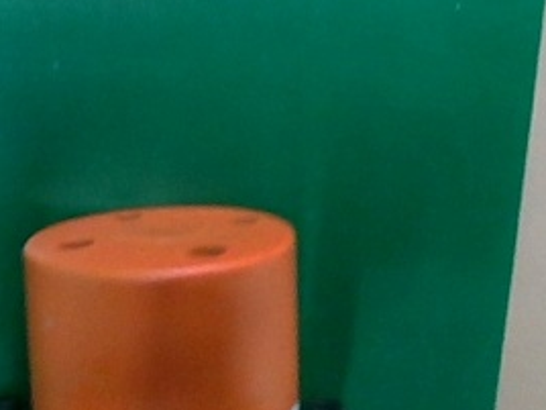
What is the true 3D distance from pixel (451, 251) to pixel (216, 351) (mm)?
That's roughly 62 millimetres.
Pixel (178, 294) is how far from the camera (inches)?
I'd estimate 4.6 inches.
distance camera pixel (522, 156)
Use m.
0.162 metres from the camera.
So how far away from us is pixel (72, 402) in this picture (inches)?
Approximately 4.9 inches.
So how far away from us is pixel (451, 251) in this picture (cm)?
About 16.3 centimetres.
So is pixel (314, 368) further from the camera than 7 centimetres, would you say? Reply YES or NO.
YES
